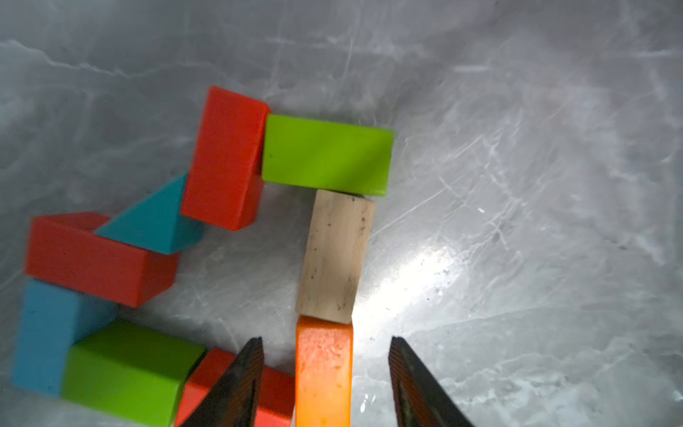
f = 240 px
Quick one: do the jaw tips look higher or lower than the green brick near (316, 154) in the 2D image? lower
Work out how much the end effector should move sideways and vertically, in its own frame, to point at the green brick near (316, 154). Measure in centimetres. left 0.8, then up 6.1
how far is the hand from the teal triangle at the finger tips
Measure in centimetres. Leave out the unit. 10.1
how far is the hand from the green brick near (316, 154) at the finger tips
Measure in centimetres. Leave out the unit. 7.8
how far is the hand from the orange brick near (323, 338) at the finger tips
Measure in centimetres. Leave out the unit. 2.8
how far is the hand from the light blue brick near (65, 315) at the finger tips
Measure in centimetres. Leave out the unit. 14.0
